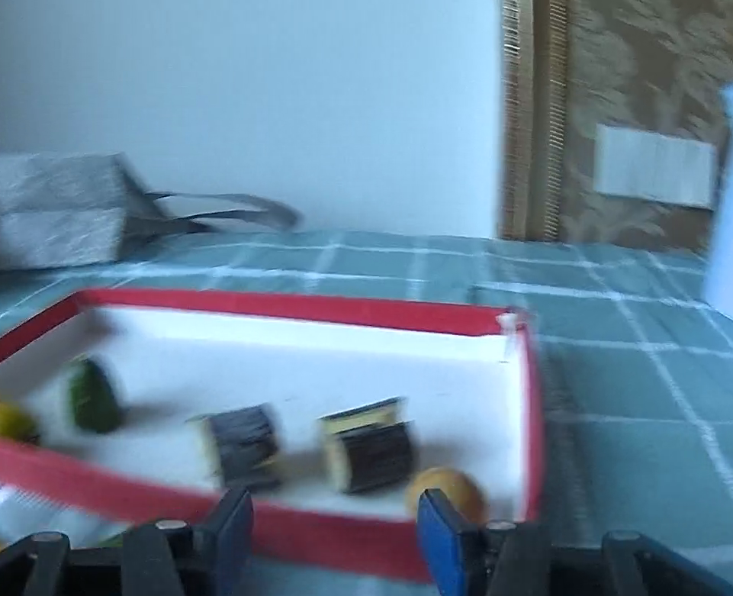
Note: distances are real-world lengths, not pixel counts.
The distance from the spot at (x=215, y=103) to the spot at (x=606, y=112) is 54 centimetres.
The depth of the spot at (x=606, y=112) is 66 centimetres.
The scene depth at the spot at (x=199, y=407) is 30 centimetres.
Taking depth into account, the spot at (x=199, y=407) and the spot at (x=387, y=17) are 62 centimetres apart.
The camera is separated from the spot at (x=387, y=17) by 71 centimetres.
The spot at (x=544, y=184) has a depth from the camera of 69 centimetres.
